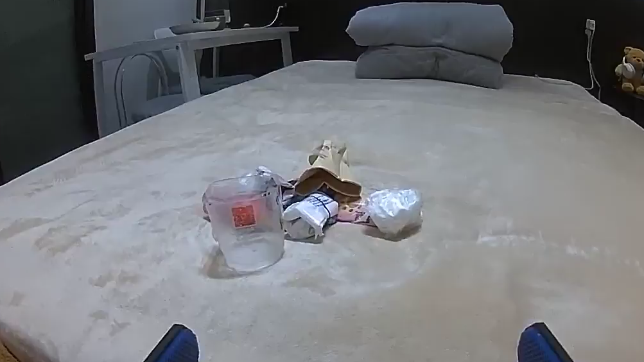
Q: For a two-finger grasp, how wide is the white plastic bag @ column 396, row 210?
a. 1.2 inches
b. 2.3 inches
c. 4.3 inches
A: b
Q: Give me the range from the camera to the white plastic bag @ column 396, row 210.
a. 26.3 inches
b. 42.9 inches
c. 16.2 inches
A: c
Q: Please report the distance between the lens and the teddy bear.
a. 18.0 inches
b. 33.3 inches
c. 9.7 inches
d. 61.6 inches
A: d
